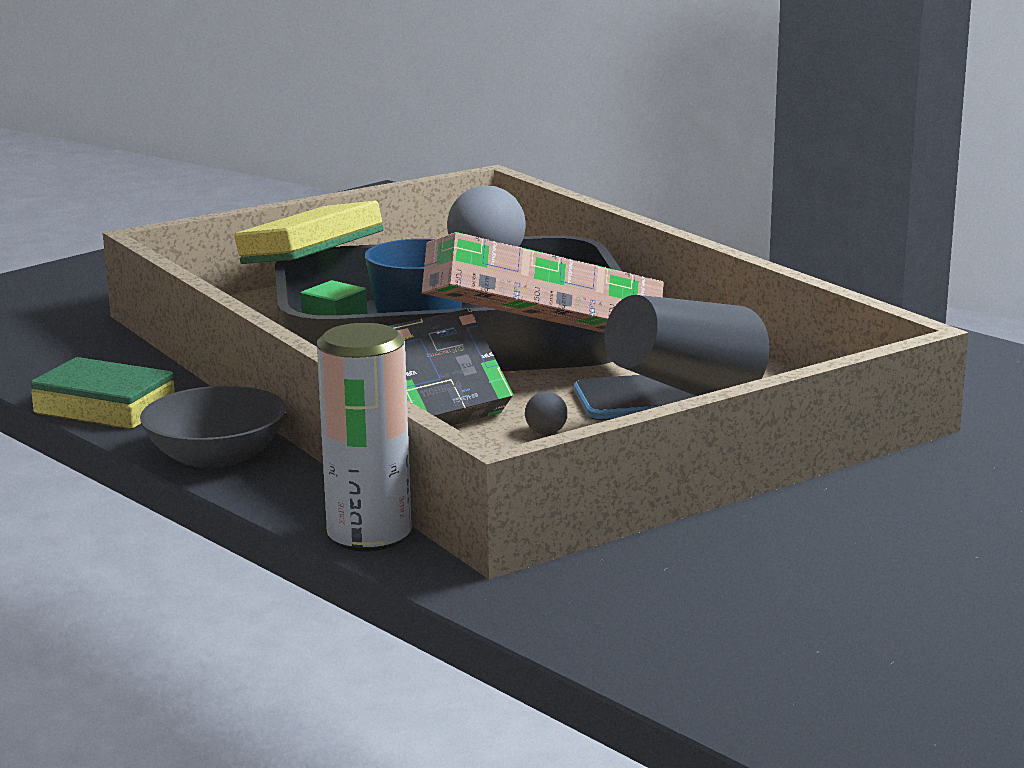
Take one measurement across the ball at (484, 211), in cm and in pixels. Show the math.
True size ≈ 6.2 cm
Endpoints: (451, 206), (524, 219)
Size in pixels = √((524 − 451)² + (219 − 206)²) = 74 px
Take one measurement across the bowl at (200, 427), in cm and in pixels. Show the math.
True size ≈ 9.2 cm
Endpoints: (143, 427), (279, 427)
Size in pixels = 279 − 143 = 136 px
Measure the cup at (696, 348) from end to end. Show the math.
True size ≈ 12.0 cm
Endpoints: (604, 338), (768, 356)
Size in pixels = √((768 − 604)² + (356 − 338)²) = 165 px
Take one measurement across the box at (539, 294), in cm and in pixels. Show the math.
True size ≈ 4.9 cm
Endpoints: (534, 317), (548, 254)
Size in pixels = √((548 − 534)² + (317 − 254)²) = 65 px
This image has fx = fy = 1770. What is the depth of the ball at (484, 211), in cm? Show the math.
Distance = focal length × true size ÷ size in pixels = 1770 × 6.2 ÷ 74 = 148.3 cm
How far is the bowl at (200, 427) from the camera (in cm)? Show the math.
Distance = focal length × true size ÷ size in pixels = 1770 × 9.2 ÷ 136 = 119.7 cm
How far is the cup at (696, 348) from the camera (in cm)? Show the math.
Distance = focal length × true size ÷ size in pixels = 1770 × 12.0 ÷ 165 = 128.7 cm
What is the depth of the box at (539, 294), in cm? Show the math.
Distance = focal length × true size ÷ size in pixels = 1770 × 4.9 ÷ 65 = 133.4 cm
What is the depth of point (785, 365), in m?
1.387
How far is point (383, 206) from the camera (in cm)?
163.2
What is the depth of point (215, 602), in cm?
258.3
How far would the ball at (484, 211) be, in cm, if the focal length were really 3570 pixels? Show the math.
Distance = focal length × true size ÷ size in pixels = 3570 × 6.2 ÷ 74 = 299.1 cm
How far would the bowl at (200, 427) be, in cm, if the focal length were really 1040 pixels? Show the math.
Distance = focal length × true size ÷ size in pixels = 1040 × 9.2 ÷ 136 = 70.4 cm
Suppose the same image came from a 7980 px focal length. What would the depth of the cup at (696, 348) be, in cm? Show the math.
Distance = focal length × true size ÷ size in pixels = 7980 × 12.0 ÷ 165 = 580.4 cm
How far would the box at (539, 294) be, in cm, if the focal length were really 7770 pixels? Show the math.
Distance = focal length × true size ÷ size in pixels = 7770 × 4.9 ÷ 65 = 585.7 cm
